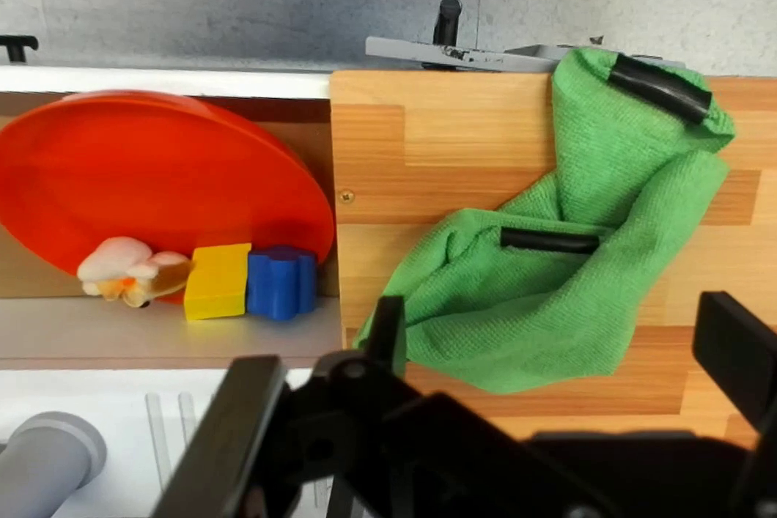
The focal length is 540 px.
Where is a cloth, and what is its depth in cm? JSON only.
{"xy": [616, 182], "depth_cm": 27.1}
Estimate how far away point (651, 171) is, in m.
0.271
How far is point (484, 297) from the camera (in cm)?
27.8
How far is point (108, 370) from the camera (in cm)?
31.9
